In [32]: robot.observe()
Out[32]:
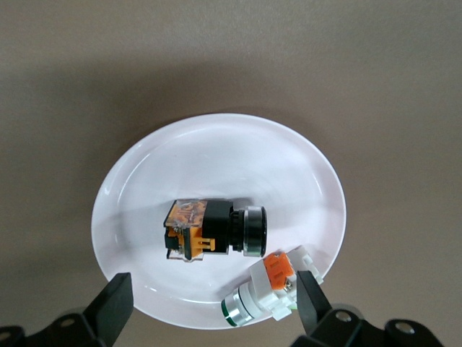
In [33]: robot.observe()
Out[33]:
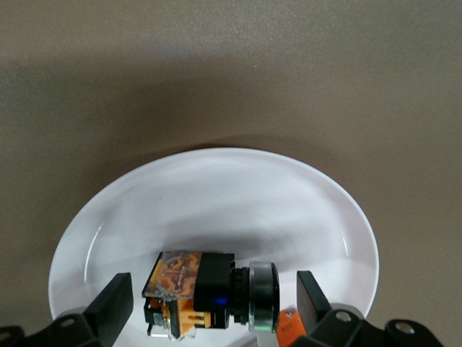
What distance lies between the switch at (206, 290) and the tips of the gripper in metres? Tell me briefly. That's about 0.026 meters.
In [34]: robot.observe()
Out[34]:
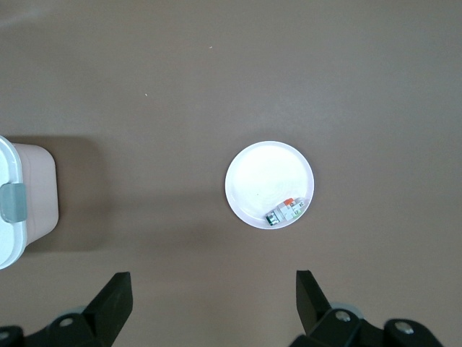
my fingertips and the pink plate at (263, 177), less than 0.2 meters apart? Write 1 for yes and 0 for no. 0
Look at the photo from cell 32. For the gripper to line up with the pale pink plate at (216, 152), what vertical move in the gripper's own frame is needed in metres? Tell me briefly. Move 0.071 meters up.
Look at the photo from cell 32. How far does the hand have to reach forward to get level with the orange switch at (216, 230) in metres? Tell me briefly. Around 0.021 meters to go.
